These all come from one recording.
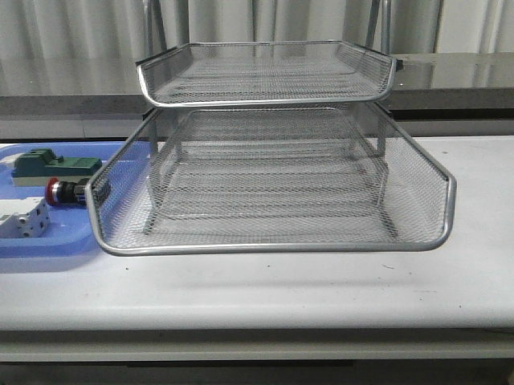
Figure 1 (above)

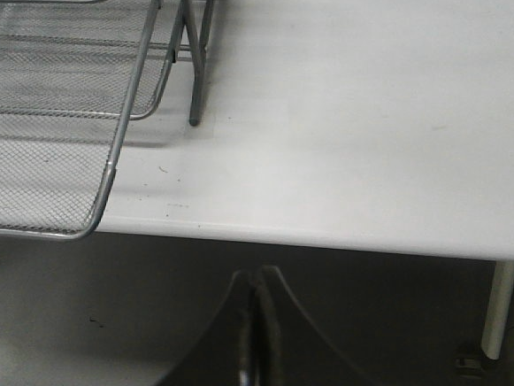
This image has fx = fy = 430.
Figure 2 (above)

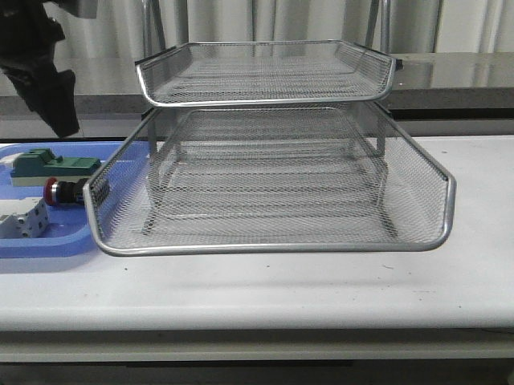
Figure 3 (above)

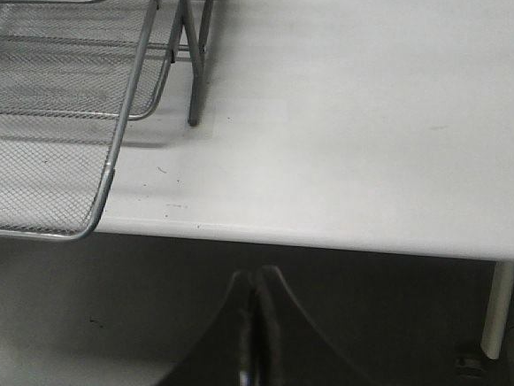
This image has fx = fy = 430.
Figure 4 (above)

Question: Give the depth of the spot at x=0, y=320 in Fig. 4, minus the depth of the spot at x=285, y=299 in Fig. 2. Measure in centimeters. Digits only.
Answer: 102.7

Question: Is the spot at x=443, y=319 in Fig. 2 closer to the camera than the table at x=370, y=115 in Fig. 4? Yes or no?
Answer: No.

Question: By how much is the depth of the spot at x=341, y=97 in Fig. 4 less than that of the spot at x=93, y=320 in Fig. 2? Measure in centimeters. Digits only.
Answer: 64.3

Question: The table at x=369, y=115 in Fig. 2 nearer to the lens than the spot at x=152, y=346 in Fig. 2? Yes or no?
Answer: Yes.

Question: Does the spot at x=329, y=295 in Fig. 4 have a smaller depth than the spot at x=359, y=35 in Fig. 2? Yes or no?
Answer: No.

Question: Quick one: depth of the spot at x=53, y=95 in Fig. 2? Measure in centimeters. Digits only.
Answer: 46.5

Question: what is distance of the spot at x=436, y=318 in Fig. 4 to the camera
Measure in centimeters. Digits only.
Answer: 101.2

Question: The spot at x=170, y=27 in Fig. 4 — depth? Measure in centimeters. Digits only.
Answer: 43.1

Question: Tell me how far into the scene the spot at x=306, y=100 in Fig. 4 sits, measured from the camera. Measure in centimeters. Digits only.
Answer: 45.6

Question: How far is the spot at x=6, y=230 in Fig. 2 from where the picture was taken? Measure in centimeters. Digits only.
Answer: 29.6

